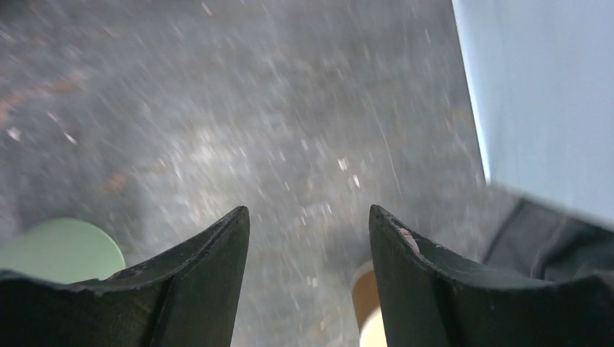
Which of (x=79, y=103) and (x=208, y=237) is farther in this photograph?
(x=79, y=103)

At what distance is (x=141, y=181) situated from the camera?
0.31 m

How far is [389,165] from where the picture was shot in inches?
13.49

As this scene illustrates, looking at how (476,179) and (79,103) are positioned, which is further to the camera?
(476,179)

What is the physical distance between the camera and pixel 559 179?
0.26 meters

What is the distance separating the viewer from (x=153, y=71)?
29.2 cm

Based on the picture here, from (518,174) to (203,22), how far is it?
34.0cm

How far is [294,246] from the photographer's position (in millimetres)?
351

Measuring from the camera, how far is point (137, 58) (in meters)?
0.29

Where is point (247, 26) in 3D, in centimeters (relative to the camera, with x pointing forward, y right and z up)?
(29.3, -6.1, 14.0)

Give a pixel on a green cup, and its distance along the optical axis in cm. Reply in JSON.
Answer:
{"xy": [61, 249], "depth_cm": 27.2}

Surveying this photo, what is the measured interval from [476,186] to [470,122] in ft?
0.25

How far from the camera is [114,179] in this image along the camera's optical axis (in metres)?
0.31

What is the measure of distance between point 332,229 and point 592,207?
0.23m

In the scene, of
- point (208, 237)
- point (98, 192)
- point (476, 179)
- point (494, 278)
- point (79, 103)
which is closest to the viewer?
point (494, 278)

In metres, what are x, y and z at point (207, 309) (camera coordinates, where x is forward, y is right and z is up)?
(0.089, -0.030, -0.039)

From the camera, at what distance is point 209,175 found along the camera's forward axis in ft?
1.05

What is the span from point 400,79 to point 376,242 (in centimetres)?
23.9
